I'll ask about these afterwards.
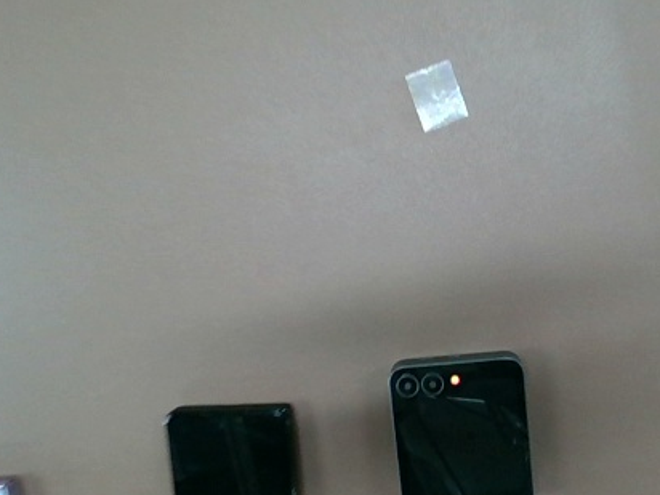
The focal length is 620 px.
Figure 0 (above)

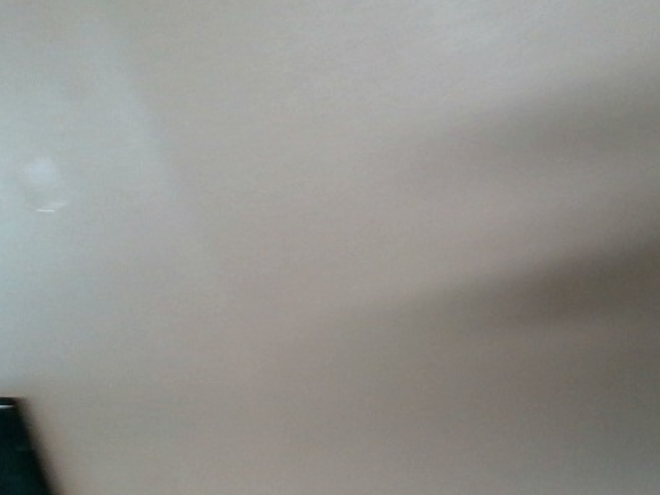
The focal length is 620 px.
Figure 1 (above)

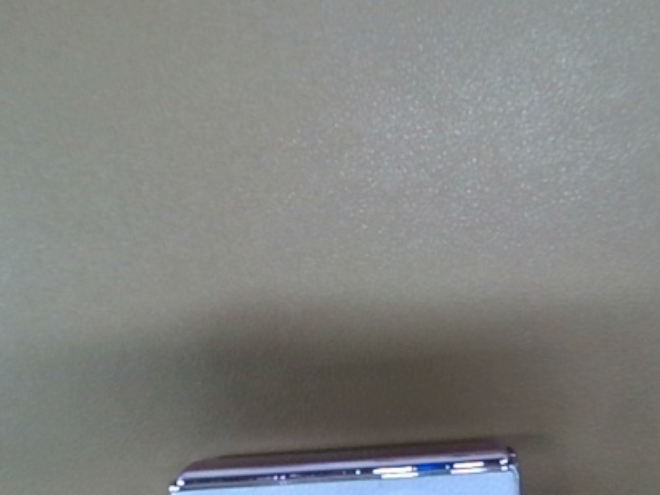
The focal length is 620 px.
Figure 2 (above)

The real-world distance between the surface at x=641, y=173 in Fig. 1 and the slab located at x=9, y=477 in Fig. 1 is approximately 21in.
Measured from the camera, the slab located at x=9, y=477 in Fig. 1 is 20in away.
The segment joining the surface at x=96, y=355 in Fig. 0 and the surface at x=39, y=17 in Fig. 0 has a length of 7in.
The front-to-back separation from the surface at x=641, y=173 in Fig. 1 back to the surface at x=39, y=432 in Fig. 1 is 8in.
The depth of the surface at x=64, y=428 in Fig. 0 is 15in.
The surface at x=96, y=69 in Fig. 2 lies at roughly 6in from the camera.
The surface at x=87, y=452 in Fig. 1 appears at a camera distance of 20in.
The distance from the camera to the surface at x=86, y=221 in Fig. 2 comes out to 6in.
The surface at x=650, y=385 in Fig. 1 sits 13in from the camera.
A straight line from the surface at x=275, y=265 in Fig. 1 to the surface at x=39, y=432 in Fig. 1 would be 11in long.
